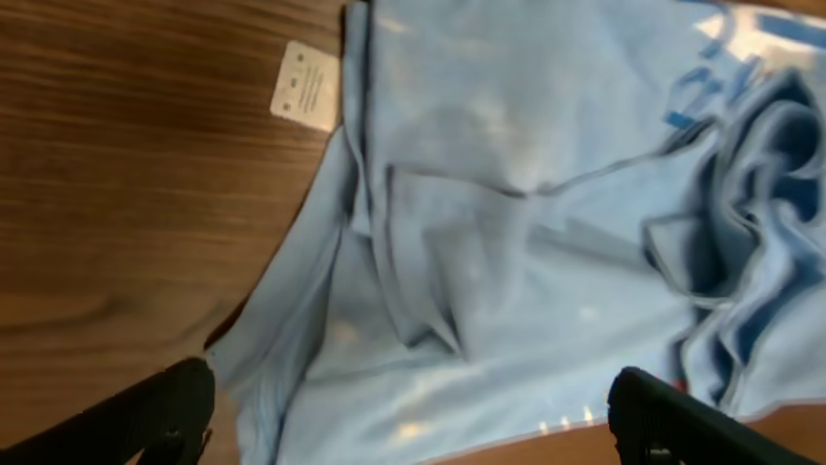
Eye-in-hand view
1. In this picture, how far from the camera is the white label? (in millimeters) Use a full sentence.
As far as I can tell, the white label is 150 mm from the camera.
2. What gripper opening do I need for the white label? (in millimeters) Use a full sentence.
The span of the white label from edge to edge is 22 mm.
